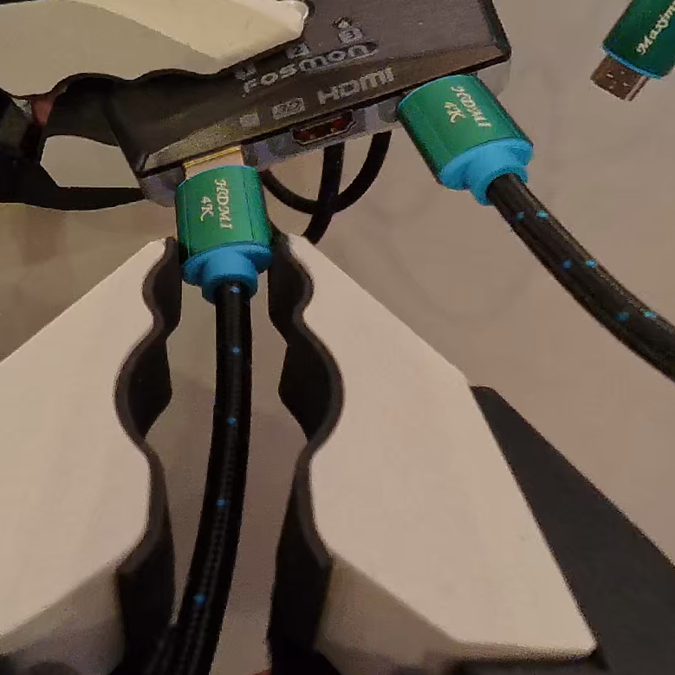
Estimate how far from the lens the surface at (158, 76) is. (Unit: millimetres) Somewhere near 169 millimetres.
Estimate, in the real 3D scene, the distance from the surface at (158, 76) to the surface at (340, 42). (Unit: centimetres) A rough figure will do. roughly 5 centimetres
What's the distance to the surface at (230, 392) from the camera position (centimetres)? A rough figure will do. Roughly 12 centimetres from the viewpoint.
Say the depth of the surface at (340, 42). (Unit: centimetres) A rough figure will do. The surface at (340, 42) sits about 16 centimetres away.
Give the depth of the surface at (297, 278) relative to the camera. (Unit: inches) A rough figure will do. The depth is 5 inches.
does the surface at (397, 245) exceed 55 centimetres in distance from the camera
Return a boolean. False
